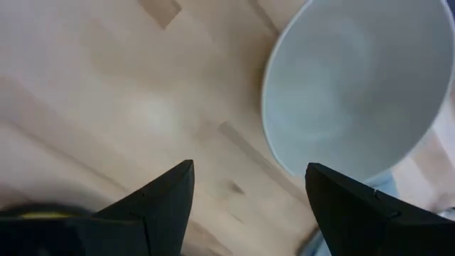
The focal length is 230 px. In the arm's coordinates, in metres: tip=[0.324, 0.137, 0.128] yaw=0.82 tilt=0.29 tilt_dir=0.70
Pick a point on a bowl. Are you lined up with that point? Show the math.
Bowl: at (355, 84)
Going straight down, the gripper lands at: (198, 96)
Error right in the picture ≈ 0.201 m
Error up in the picture ≈ 0.003 m
Picture right, in the arm's axes = (cos(yaw), sin(yaw)) = (cos(0.82), sin(0.82)) = (0.682, 0.731)
Picture up, in the arm's axes = (-sin(yaw), cos(yaw)) = (-0.731, 0.682)
Move = error right * picture right + error up * picture up = 0.201 * (0.682, 0.731) + 0.003 * (-0.731, 0.682) = (0.135, 0.149) m
New position = tip + move = (0.324, 0.137) + (0.135, 0.149) = (0.459, 0.286) m
Length of the move = sqrt(0.135^2 + 0.149^2) = 0.201 m
Lined up (within 0.02 m)? 0.201 >= 0.02, so no
